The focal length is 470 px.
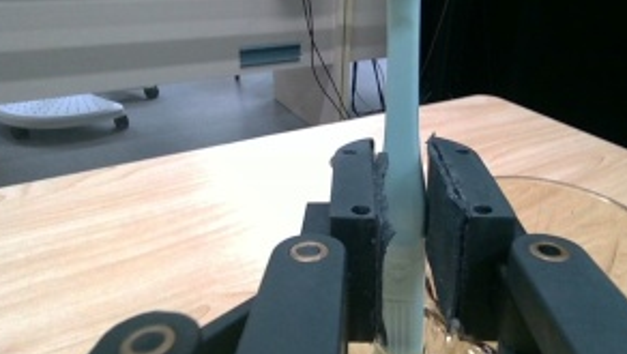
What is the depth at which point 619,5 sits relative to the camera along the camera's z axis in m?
1.053

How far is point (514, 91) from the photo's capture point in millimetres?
1429

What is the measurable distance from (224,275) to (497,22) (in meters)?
1.441

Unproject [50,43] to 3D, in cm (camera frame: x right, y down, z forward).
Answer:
(-67.8, -34.7, 123.9)

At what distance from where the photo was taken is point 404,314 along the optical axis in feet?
0.320

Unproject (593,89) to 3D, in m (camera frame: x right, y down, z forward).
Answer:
(0.746, -0.234, 1.164)

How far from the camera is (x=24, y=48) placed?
4.002ft

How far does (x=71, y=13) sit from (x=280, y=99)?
3.531 feet

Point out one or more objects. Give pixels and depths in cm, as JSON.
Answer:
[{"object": "upright toothbrush", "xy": [404, 110], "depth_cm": 9.1}]

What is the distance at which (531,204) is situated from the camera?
17.1 cm

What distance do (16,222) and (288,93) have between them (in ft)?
5.961

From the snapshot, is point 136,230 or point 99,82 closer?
point 136,230

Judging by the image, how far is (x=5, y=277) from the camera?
10.74 inches

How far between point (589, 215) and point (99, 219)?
28.9cm

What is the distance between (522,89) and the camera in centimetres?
138.9

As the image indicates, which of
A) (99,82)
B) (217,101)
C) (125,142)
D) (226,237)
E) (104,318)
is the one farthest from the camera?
(217,101)

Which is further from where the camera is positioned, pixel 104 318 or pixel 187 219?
pixel 187 219

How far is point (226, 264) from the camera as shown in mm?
282
